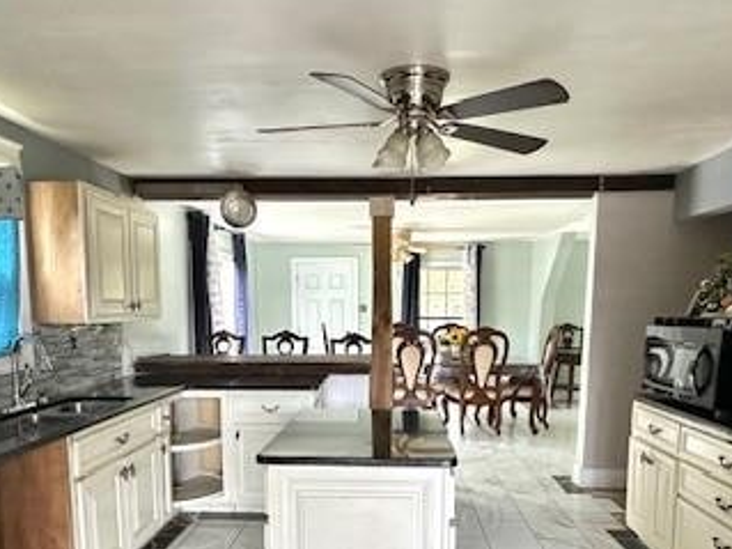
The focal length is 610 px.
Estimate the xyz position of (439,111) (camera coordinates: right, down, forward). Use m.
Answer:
(0.28, -0.59, 2.49)

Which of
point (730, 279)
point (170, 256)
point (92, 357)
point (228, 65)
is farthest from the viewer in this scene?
point (170, 256)

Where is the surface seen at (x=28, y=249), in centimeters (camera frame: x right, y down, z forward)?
(-182, -11, 335)

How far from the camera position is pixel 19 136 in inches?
133

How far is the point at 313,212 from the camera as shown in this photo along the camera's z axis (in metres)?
6.61

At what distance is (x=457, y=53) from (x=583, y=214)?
4.79 m

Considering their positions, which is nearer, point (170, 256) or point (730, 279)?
point (730, 279)

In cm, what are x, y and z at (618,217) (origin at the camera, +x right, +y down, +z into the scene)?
(181, -37, 460)

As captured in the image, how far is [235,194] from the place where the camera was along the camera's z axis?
450 centimetres

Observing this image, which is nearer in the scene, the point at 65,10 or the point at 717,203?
the point at 65,10

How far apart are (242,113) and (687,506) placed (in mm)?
2916

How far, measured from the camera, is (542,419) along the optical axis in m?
6.75

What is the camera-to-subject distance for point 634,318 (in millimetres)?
4540

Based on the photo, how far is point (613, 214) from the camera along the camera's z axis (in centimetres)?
460

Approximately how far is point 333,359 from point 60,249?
76.9 inches

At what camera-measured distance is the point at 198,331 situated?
20.0ft

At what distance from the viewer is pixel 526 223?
748 centimetres

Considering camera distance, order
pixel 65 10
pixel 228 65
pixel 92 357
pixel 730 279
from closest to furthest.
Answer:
pixel 65 10
pixel 228 65
pixel 730 279
pixel 92 357

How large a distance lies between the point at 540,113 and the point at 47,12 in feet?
7.07

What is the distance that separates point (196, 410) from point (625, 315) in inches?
126

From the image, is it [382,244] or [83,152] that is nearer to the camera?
[382,244]

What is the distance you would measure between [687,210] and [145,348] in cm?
405

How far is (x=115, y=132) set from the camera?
355cm
